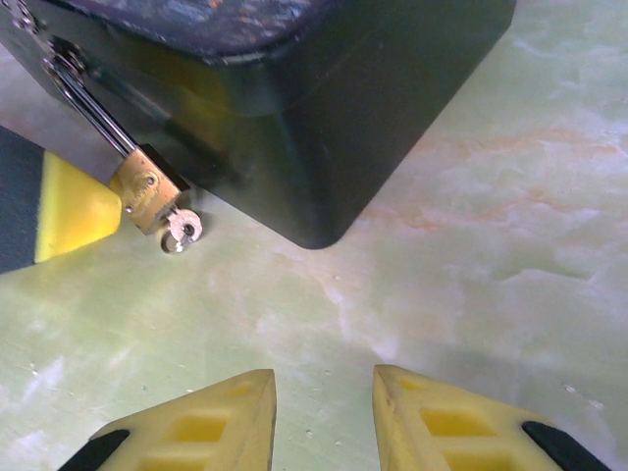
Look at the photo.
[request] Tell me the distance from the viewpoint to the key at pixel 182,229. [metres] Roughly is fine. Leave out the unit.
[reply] 0.16
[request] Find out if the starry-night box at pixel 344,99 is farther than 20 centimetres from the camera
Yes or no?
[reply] no
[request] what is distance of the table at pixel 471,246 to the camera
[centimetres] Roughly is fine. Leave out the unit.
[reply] 14
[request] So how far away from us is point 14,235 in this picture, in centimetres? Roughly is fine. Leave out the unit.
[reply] 11
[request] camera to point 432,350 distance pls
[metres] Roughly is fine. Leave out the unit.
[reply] 0.12
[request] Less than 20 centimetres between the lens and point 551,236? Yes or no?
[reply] yes
